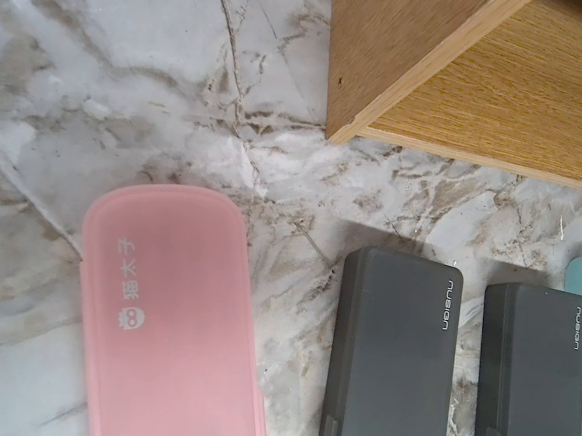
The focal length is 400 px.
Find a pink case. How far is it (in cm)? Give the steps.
Pixel: (165, 278)
Opposite edges: (89, 405), (260, 396)
Size in the image = √((260 − 89)² + (405 − 396)²) = 171 px
Real size ≈ 7.6 cm
Depth = focal length × real size ÷ size in the image = 400 × 7.6 ÷ 171 = 17.8 cm
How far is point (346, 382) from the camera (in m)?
0.207
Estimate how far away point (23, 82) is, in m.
0.182
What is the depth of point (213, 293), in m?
0.190
